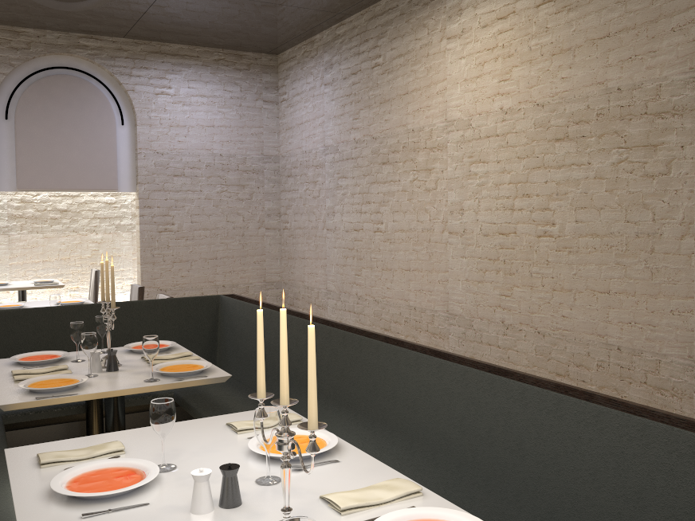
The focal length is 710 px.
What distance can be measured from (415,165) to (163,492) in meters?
5.19

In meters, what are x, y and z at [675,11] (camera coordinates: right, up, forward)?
(2.05, 1.55, 4.31)

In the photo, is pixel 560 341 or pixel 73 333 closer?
pixel 73 333

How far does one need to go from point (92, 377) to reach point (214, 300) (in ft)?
5.58

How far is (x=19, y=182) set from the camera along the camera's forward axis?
8521mm

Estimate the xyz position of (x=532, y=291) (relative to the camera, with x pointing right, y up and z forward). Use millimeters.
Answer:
(1467, -249, 5558)

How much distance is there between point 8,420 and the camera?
169 inches

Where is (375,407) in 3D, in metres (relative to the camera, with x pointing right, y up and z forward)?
(0.13, -0.69, 3.34)

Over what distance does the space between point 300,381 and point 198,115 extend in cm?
616

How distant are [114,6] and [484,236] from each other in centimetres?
470

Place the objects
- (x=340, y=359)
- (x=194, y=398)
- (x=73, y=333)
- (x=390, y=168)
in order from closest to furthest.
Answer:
(x=340, y=359)
(x=73, y=333)
(x=194, y=398)
(x=390, y=168)

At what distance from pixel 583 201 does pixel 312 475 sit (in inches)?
137

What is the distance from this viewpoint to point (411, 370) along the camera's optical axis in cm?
308

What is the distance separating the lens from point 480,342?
6178mm

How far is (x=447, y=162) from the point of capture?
648 cm

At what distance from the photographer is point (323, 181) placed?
8.78 m

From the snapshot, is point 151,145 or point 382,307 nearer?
point 382,307

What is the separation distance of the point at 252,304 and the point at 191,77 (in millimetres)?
5446

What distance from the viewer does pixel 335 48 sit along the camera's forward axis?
8.33 metres

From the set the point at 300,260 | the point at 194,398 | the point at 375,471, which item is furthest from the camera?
the point at 300,260

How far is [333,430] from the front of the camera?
3707 mm

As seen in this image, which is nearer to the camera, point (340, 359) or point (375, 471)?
point (375, 471)

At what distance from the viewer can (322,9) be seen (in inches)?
302
